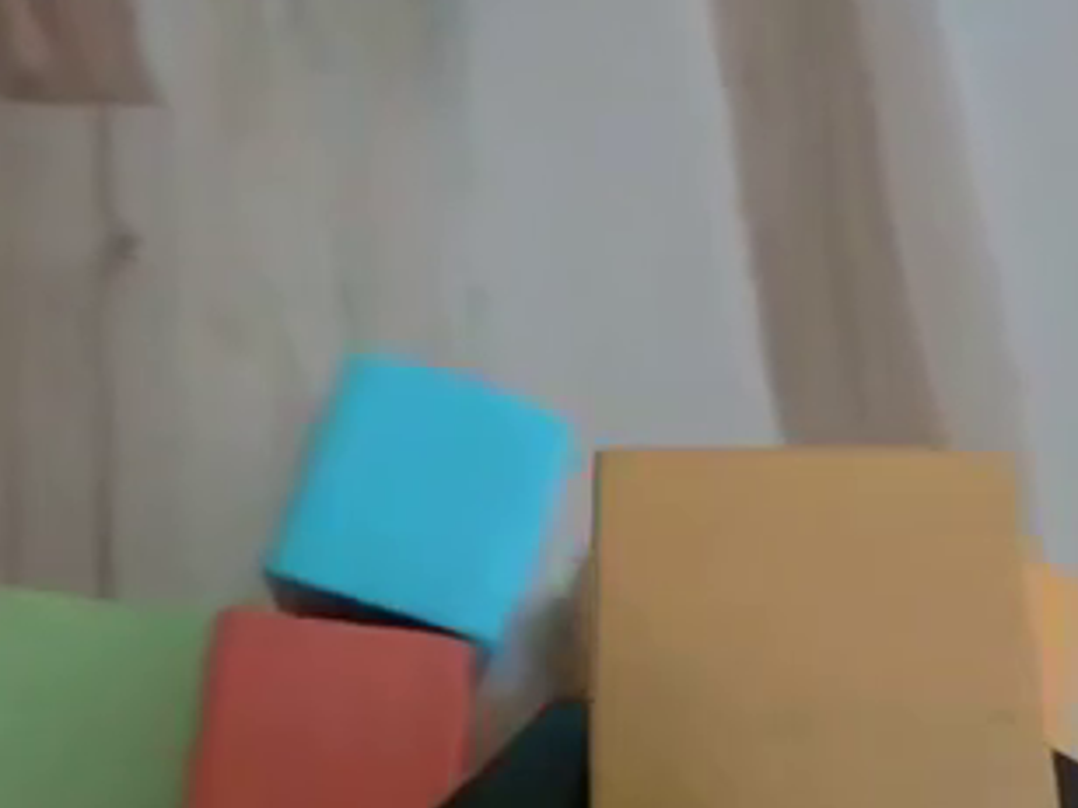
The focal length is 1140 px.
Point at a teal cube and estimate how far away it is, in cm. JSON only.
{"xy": [421, 494], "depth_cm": 13.6}
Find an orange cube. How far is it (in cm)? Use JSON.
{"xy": [810, 662], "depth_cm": 8.0}
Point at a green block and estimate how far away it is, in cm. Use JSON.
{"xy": [57, 788], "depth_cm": 13.6}
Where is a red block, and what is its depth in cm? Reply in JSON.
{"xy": [309, 788], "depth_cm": 12.5}
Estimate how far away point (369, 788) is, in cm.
12.6
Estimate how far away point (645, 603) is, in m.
0.081
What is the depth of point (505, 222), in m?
0.180
